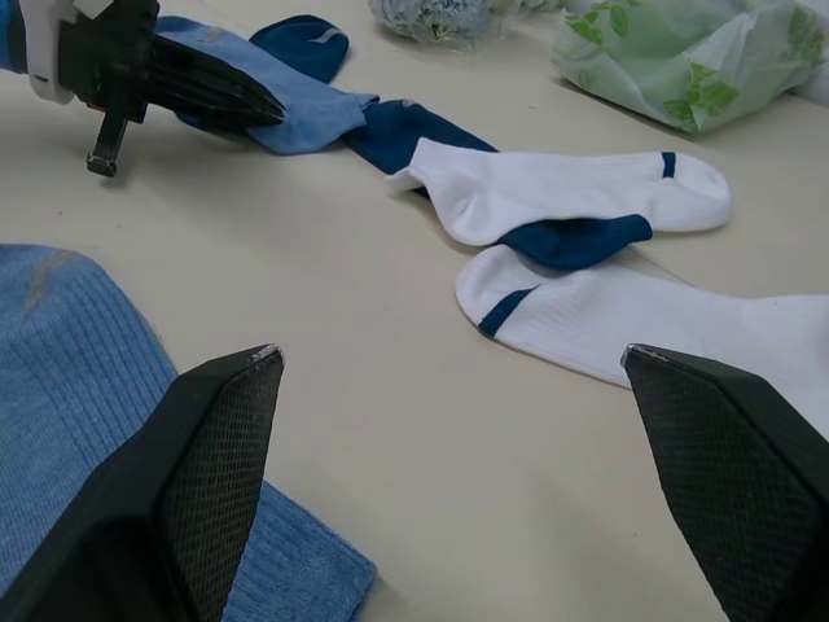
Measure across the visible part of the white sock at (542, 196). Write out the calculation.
True span ≈ 21.0 cm
Opposite edges: (392, 188), (730, 206)
Span in pixels = √((730 - 392)² + (206 - 188)²) = 338 px
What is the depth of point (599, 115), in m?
0.412
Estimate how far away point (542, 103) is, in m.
0.417
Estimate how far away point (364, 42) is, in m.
0.461
